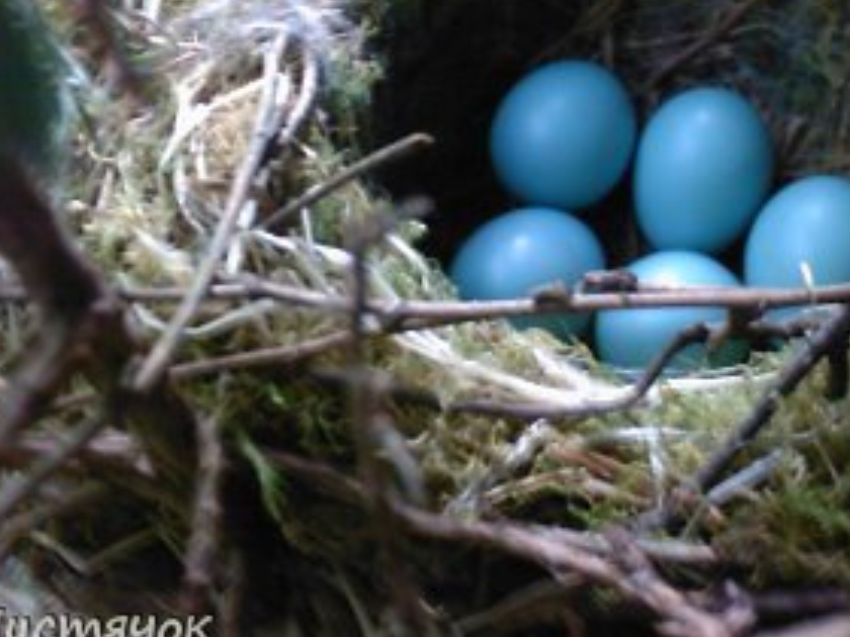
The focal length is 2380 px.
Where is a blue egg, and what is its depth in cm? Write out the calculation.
Position in the image: (699, 171)
Opposite edges: (672, 247), (730, 92)
Size in pixels = √((730 − 672)² + (247 − 92)²) = 165 px
True size ≈ 2.7 cm
Depth = focal length × true size ÷ size in pixels = 2380 × 2.7 ÷ 165 = 38.9 cm
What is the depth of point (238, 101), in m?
0.314
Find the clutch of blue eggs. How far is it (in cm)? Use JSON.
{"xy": [669, 210], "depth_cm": 38.2}
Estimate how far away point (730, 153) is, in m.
0.380
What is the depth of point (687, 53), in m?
0.403
